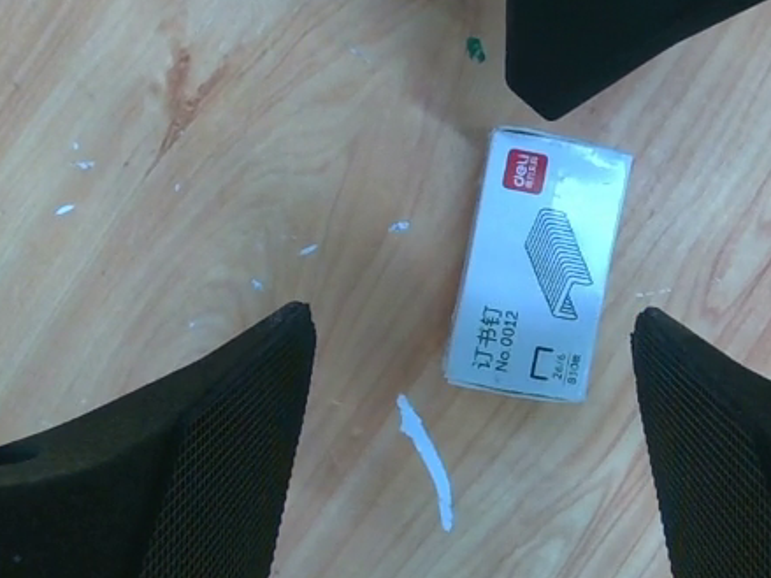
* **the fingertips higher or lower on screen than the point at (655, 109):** lower
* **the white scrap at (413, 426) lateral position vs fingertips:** left 0.5 inches
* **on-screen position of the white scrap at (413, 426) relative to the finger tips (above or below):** below
